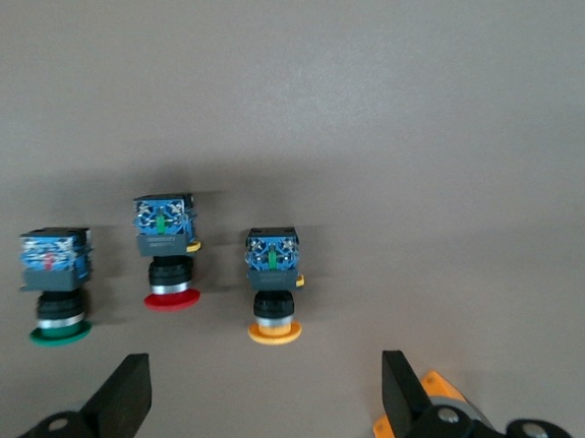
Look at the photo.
the spot at <506, 174> camera depth ... 289 mm
the spot at <216, 292> / the spot at <488, 145> distance ... 230 mm
the spot at <356, 336> depth value ... 315 mm
the spot at <440, 68> camera range ... 272 mm
